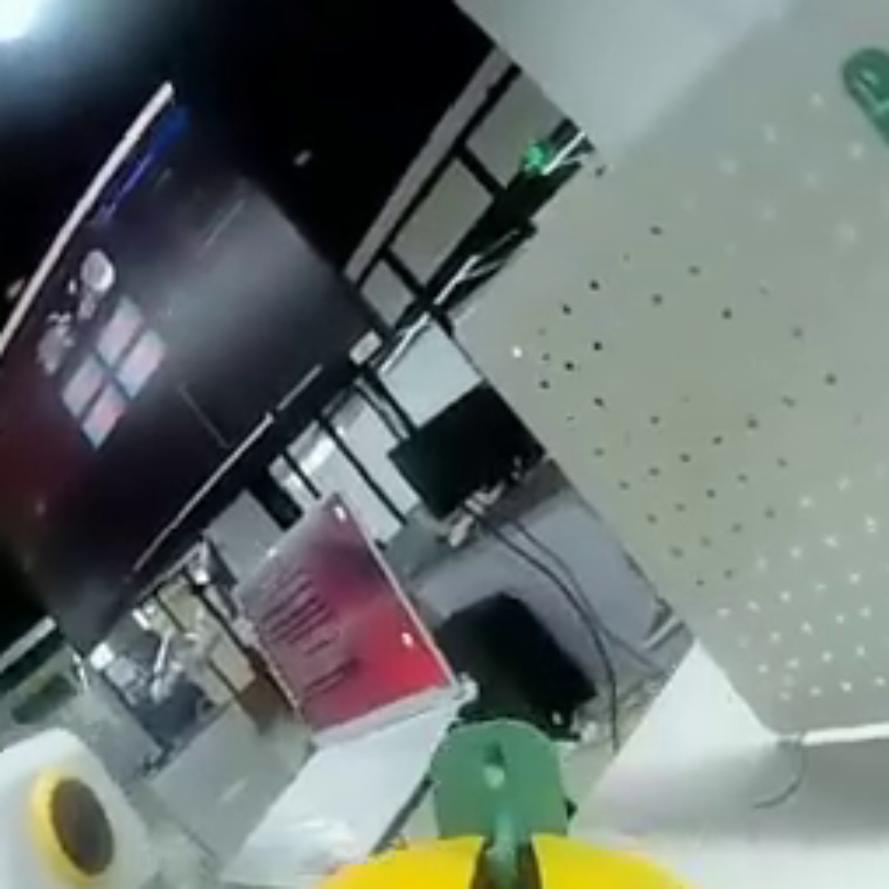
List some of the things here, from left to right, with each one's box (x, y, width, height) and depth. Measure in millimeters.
- small black monitor: [392, 385, 150, 133]; 3093 mm
- black office chair: [434, 595, 164, 140]; 2607 mm

